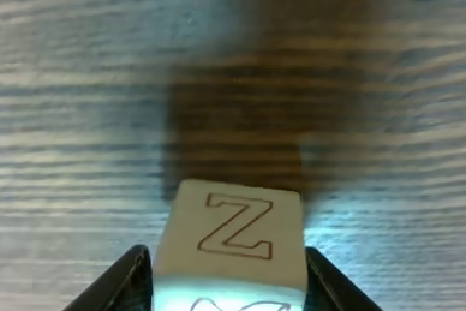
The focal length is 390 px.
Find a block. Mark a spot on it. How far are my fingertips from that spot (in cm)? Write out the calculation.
Where the fingertips would meet: pixel (220, 267), depth ≈ 9.5 cm
Block: pixel (231, 264), depth ≈ 7.8 cm
Forward = object depth - fingertip depth = 7.8 - 9.5 = -1.7 cm
Right of the fingertips ≈ 0.2 cm
Down from the fingertips ≈ -0.7 cm
Total distance = sqrt(forward^2 + right^2 + down^2) = sqrt((-1.7)^2 + 0.2^2 + (-0.7)^2) = 1.8 cm
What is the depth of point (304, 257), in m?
0.083
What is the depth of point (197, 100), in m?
0.092
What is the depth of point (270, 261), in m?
0.080
